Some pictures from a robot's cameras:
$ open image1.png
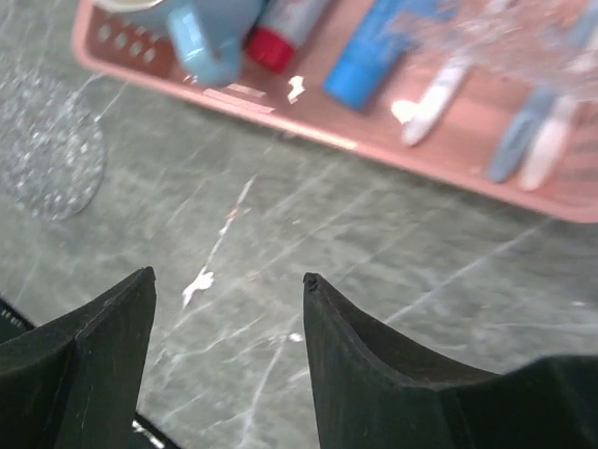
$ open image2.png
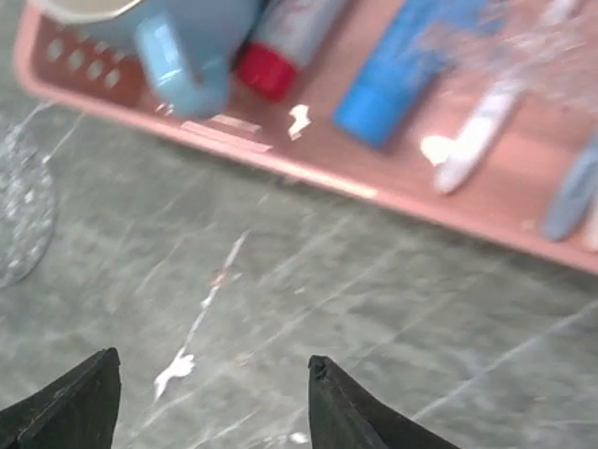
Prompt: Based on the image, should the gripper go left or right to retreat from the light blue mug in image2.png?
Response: right

